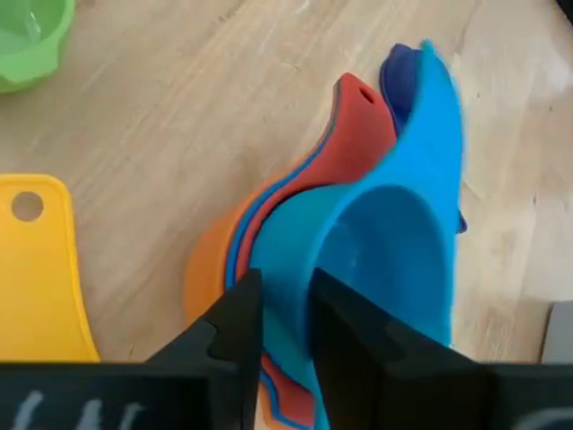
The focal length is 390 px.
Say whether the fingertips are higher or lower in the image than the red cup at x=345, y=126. In the image, the fingertips appear lower than the red cup at x=345, y=126.
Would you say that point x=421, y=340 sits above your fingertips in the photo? No.
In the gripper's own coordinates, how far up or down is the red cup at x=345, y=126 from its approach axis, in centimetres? For the arm to point straight at the red cup at x=345, y=126, its up/down shift in the gripper frame is 3.6 centimetres up.
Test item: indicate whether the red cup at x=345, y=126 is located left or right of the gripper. The red cup at x=345, y=126? right.
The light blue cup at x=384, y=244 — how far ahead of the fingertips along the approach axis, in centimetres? 3.8 centimetres along the approach axis.
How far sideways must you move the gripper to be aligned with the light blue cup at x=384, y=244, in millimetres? For the light blue cup at x=384, y=244: 43 millimetres right.
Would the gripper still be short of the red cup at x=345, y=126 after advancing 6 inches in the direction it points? no
